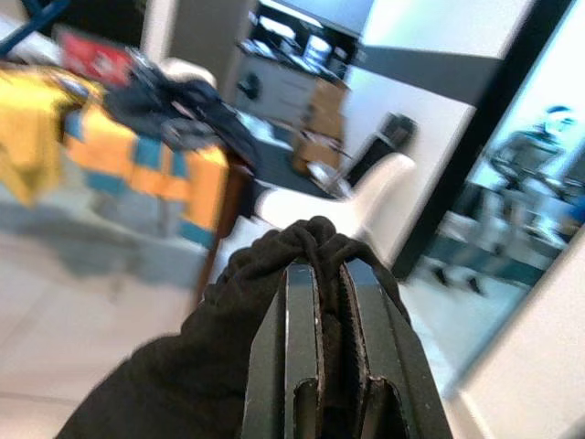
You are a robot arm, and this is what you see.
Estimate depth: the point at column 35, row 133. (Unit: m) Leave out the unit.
0.736
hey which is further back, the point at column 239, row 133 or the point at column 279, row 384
point at column 239, row 133
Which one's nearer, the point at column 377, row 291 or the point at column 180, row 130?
point at column 377, row 291
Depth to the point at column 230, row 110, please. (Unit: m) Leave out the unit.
0.909
